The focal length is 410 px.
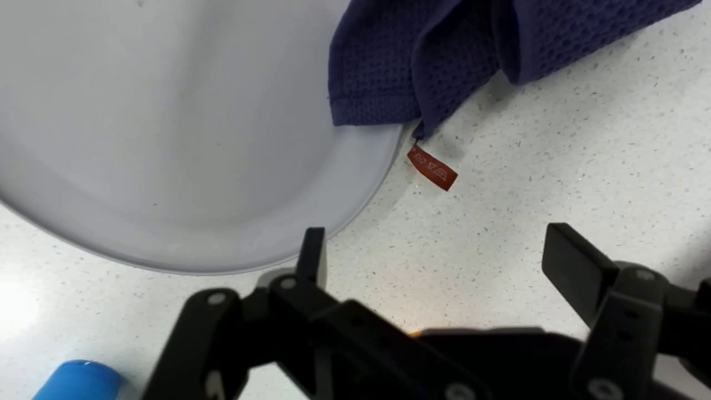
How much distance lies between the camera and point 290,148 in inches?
9.82

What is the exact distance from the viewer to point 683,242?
1.015ft

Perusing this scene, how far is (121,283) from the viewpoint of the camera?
1.036ft

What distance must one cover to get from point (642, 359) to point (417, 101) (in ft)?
0.52

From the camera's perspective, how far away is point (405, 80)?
20.7 cm

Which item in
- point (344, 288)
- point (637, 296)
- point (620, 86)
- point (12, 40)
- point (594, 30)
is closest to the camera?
point (637, 296)

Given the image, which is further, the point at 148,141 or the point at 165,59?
the point at 148,141

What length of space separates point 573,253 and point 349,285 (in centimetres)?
21.1

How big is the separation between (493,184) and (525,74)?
0.11m

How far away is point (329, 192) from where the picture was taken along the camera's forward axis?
26.5 centimetres

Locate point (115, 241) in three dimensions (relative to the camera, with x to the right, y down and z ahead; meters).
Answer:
(-0.168, 0.032, 0.279)

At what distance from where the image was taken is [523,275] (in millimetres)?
325

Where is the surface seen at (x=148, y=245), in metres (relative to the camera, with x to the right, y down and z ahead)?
(-0.147, 0.035, 0.284)

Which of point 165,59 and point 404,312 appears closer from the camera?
point 165,59

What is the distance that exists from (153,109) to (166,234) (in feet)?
0.30

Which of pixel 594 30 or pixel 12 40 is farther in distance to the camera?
pixel 12 40

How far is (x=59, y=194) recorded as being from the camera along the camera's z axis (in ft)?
0.85

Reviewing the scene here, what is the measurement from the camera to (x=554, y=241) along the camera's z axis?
0.495 feet

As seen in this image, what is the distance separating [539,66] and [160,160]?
21.8 cm

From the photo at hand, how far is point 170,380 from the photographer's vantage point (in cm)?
7.9

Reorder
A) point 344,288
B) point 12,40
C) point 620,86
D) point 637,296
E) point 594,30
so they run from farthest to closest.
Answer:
point 344,288 > point 620,86 > point 12,40 > point 594,30 > point 637,296

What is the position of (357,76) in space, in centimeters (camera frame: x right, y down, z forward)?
(-0.1, -6.1, 20.8)

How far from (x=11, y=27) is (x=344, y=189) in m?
0.19
